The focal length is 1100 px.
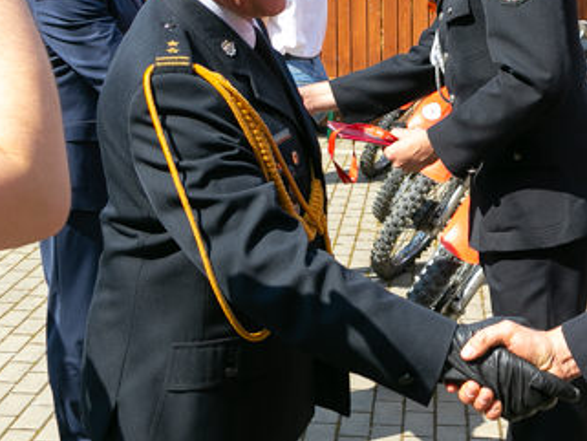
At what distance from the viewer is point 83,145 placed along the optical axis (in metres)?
4.09

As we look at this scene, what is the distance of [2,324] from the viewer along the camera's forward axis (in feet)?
20.0

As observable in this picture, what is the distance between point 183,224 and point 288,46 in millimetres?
5295

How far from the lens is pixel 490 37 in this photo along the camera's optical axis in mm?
2983

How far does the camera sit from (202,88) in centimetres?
213

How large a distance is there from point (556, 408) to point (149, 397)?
1.24 m

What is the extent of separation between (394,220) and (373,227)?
1.47 m

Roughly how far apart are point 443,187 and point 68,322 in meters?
2.46

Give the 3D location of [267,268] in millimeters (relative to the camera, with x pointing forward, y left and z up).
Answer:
(2064, 46, -86)

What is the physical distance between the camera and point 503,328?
2203 millimetres

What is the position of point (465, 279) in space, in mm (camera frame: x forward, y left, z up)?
(5098, -798, -269)

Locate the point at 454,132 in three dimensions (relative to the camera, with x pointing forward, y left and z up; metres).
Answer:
(3.00, -0.44, 0.24)

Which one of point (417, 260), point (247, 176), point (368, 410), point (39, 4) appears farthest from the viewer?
point (417, 260)

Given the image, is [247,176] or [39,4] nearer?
[247,176]

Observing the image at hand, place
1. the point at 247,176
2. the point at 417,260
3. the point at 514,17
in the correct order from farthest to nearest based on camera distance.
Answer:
the point at 417,260, the point at 514,17, the point at 247,176

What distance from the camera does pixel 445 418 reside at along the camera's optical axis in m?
4.77

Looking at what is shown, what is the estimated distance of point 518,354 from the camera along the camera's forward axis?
2184 millimetres

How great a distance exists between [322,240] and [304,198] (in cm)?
10

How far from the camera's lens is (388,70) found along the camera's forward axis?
12.1 ft

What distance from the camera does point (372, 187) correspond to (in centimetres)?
898

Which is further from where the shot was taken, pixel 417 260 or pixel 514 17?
pixel 417 260

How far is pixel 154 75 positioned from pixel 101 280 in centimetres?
52

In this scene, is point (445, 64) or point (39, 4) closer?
point (445, 64)
